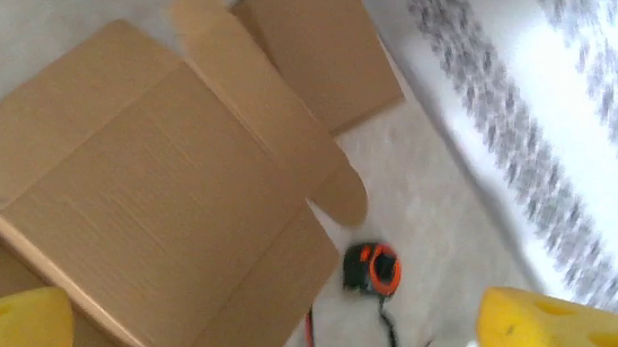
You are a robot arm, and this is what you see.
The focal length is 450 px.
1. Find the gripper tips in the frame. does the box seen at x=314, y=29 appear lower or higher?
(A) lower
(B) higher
(B)
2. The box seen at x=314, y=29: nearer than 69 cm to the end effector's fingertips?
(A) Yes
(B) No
(A)
